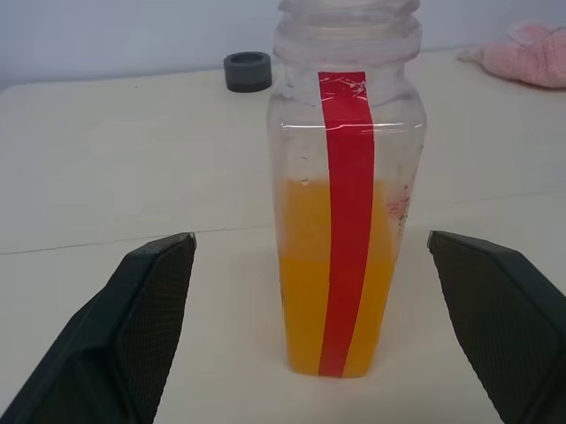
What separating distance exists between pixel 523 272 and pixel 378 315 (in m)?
0.076

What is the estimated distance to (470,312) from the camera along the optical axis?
3.23 inches

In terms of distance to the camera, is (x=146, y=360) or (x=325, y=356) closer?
(x=146, y=360)

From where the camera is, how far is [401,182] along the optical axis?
0.105m

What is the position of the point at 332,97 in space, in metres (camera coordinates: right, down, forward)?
(0.014, -0.034, 0.100)

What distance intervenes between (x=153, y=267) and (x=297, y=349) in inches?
4.08

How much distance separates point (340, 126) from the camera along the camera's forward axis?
3.76 inches

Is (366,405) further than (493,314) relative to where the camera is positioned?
Yes

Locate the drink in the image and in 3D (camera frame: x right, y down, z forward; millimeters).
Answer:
[305, 275], at (8, 22, 126)

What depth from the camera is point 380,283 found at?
127mm

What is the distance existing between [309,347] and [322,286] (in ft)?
0.137

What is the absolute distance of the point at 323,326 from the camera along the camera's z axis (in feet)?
0.471

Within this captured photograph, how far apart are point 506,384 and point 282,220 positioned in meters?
0.073

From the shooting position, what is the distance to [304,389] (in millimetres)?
163

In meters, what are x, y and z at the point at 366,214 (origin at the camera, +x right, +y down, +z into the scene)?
(0.026, 0.000, 0.110)

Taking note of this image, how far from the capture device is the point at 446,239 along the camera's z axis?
0.306ft

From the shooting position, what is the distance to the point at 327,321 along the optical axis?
0.461 feet
